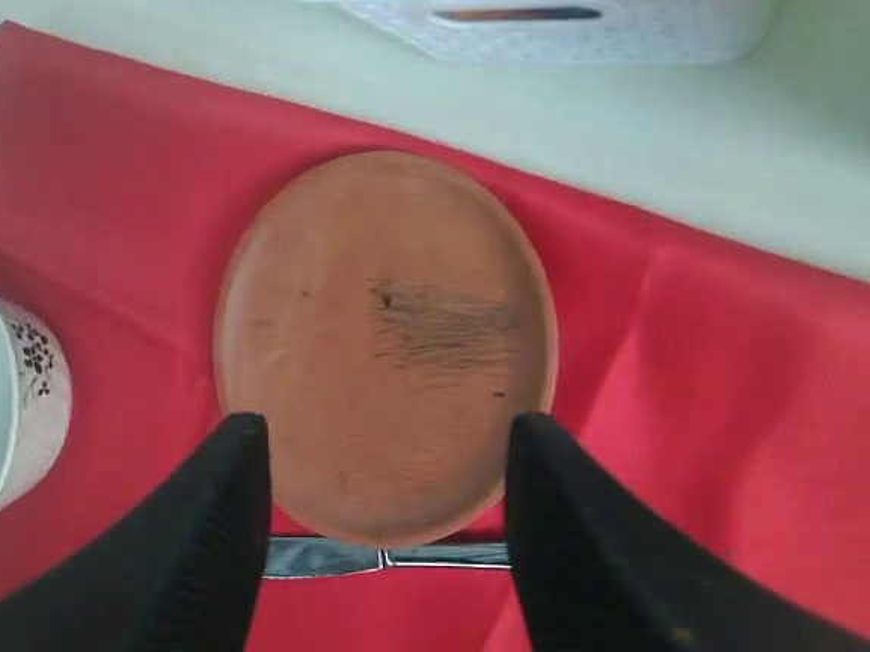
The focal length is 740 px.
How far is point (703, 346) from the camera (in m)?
0.235
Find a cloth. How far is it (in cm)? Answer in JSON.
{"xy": [104, 192], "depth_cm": 37.9}
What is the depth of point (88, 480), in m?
0.367
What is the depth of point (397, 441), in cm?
28.1
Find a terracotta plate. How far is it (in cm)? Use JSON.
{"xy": [385, 316], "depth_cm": 28.9}
